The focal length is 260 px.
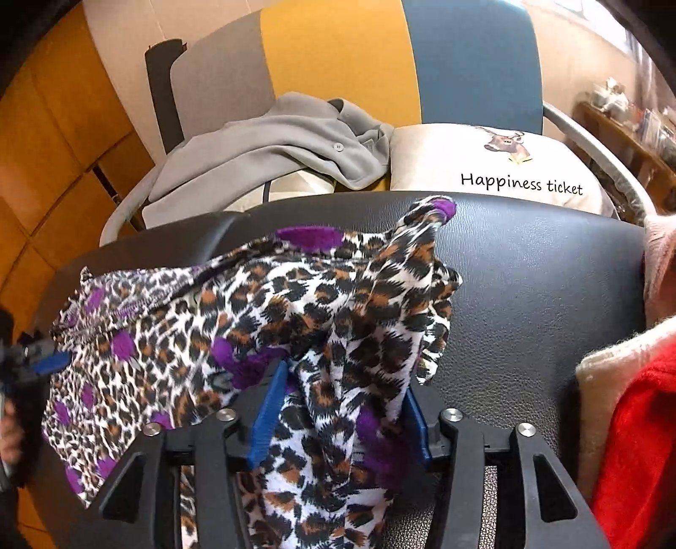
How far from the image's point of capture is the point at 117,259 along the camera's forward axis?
0.963 feet

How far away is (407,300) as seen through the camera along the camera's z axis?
8.6cm

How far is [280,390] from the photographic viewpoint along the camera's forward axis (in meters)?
0.098

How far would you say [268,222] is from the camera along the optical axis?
0.756ft

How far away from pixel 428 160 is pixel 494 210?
0.298 metres

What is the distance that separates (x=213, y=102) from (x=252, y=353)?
878 millimetres

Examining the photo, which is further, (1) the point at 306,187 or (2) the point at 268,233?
(1) the point at 306,187

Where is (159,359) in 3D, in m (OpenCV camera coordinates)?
(-0.117, 0.045, 0.142)

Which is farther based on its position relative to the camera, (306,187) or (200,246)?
(306,187)

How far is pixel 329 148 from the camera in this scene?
18.85 inches

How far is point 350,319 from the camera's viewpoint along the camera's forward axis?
0.100m

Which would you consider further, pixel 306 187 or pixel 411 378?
pixel 306 187

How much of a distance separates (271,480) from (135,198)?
809 millimetres

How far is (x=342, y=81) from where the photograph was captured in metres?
0.519

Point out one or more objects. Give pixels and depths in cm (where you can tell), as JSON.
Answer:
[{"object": "white cushion", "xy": [499, 165], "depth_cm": 37.0}, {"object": "red garment", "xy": [638, 444]}, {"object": "cream knit", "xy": [609, 359]}, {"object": "crumpled garment", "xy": [262, 321], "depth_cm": 12.2}, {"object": "black leatherette bench", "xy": [541, 275], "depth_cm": 14.4}, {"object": "grey buttoned garment", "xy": [271, 152], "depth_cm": 47.3}]

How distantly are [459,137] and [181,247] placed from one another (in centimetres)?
53.4

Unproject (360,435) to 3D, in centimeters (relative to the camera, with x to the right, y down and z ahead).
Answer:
(1.0, 5.8, 9.4)

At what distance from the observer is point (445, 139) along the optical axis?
439 mm
